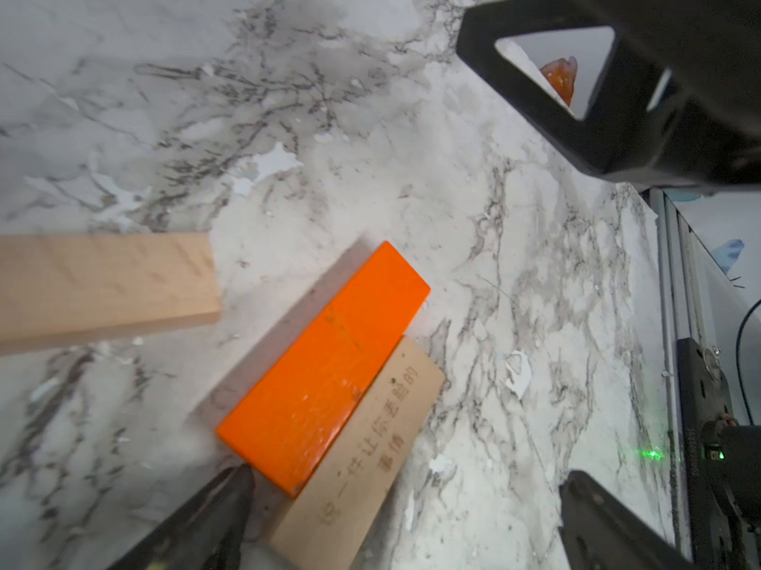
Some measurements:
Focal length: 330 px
**With depth held fixed, what translation aligns the gripper with the plain wood block at (65, 287)?**
3.3 in left and 2.1 in up

**Gripper-frame vertical error to the orange block at (328, 369)?**
0.7 in up

**What lateral correction lines the TCP up with the orange block at (328, 369)?**
1.0 in left

**Determine how far the end effector tips are from the lettered wood block at (369, 469).**
approx. 0.7 in

